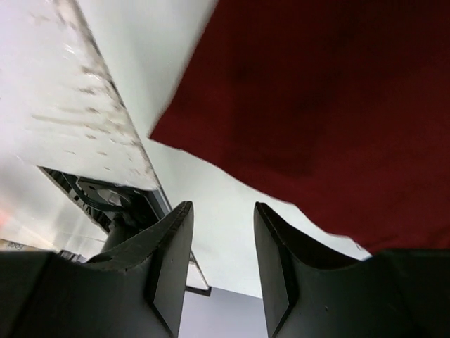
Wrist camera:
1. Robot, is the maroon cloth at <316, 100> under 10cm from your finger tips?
Yes
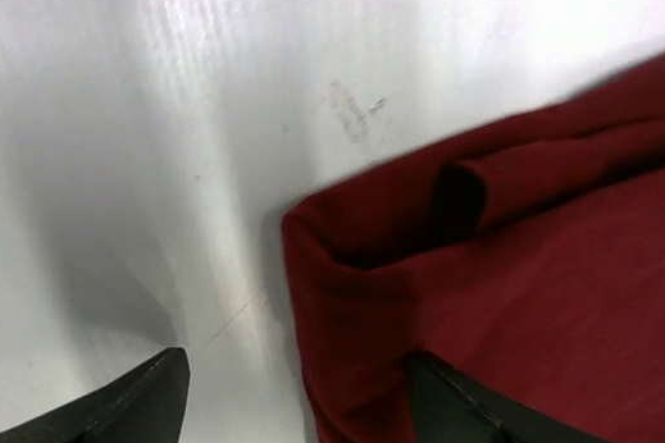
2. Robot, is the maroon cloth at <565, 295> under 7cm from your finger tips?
No
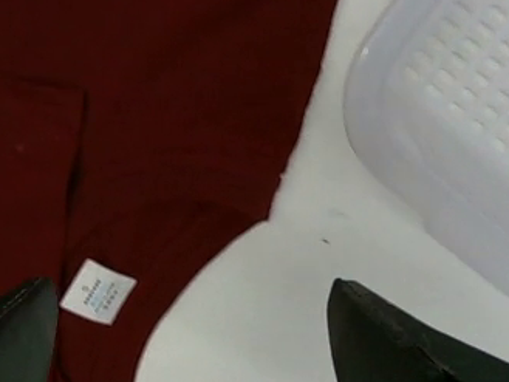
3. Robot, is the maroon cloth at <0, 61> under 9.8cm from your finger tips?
No
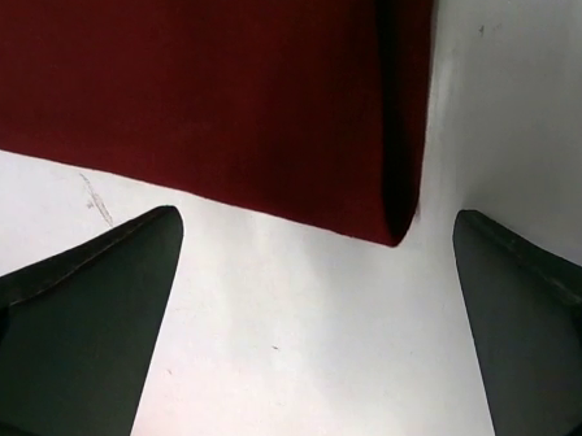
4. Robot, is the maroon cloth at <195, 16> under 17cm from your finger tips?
Yes
